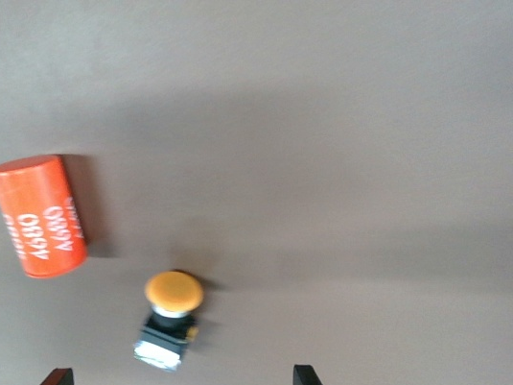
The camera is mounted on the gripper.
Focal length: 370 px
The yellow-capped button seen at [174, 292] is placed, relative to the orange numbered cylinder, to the right in this shot.
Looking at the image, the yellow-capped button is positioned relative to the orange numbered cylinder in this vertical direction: down.
